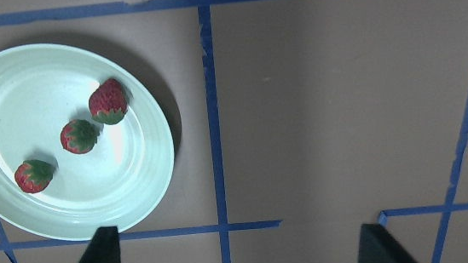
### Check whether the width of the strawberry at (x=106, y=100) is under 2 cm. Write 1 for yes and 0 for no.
0

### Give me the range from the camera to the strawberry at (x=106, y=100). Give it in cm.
32.4 cm

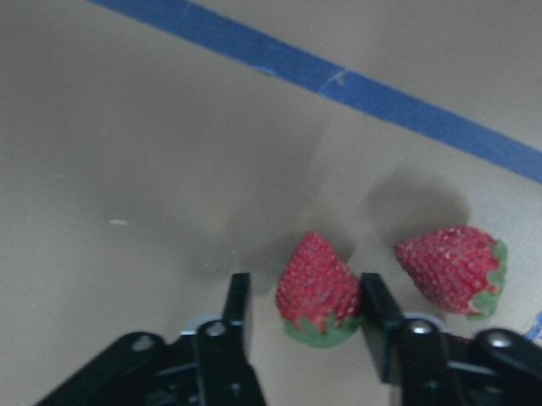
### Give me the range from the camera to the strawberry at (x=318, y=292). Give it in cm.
13.2 cm

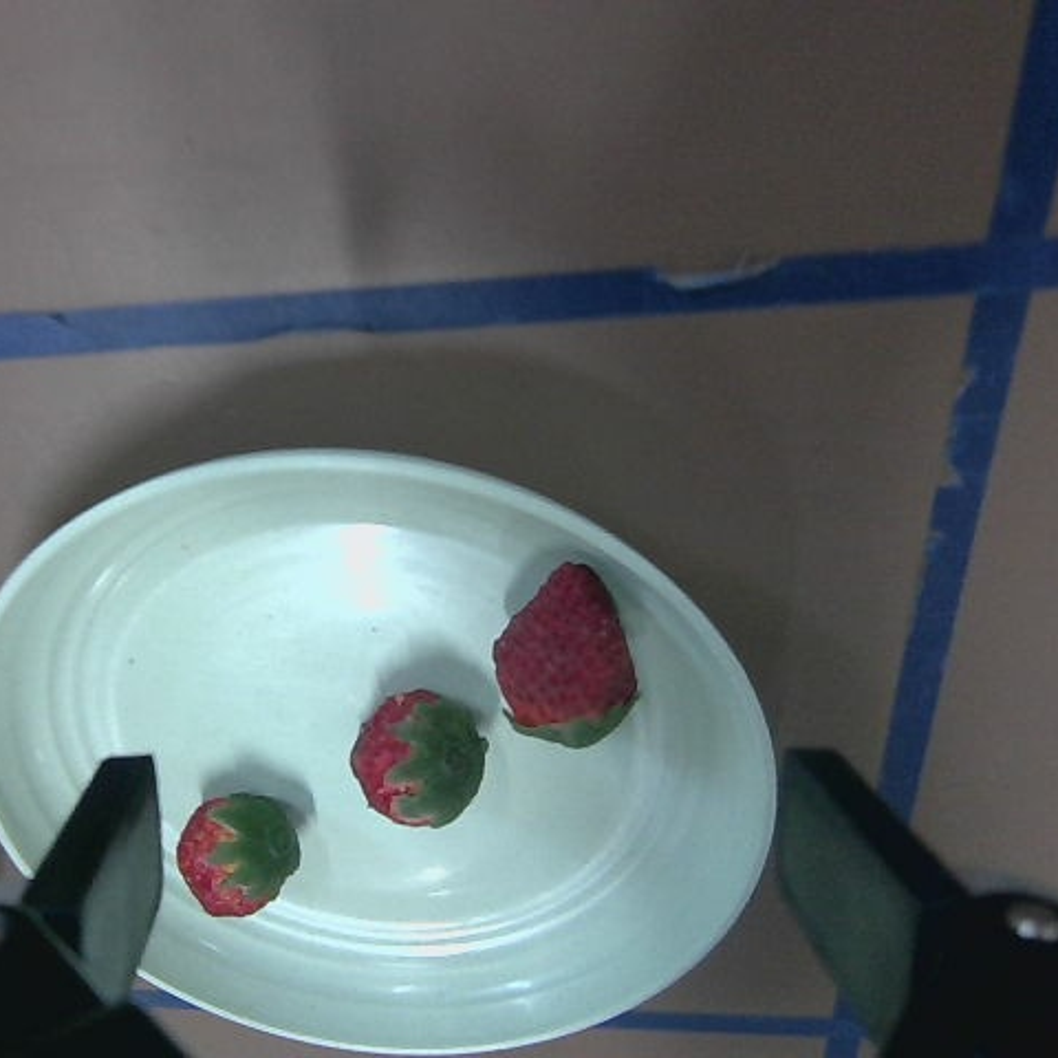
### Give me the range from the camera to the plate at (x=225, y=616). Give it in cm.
24.9 cm

